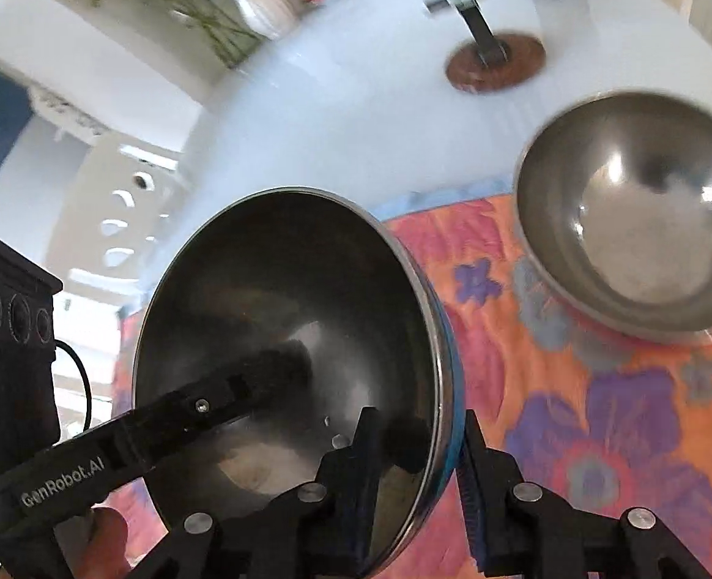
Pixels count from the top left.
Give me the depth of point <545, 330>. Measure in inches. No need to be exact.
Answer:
7
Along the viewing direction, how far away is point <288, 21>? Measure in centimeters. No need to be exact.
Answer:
61
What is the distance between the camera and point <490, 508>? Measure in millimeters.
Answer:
66
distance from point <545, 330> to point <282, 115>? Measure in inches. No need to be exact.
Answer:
16
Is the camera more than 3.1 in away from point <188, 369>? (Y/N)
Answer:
Y.
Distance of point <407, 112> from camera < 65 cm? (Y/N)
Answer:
Y.
